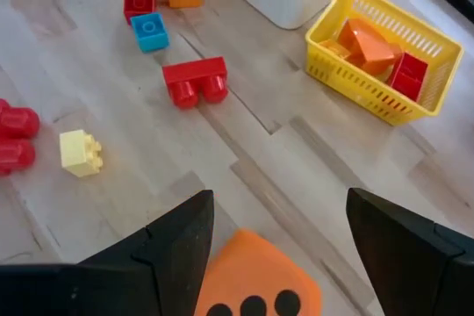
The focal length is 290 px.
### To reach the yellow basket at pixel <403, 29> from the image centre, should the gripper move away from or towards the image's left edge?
away from

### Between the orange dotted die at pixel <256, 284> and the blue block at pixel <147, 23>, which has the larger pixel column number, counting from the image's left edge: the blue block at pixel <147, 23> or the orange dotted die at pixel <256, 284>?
the orange dotted die

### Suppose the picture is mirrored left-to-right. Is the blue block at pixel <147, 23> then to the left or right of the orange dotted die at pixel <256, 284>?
right

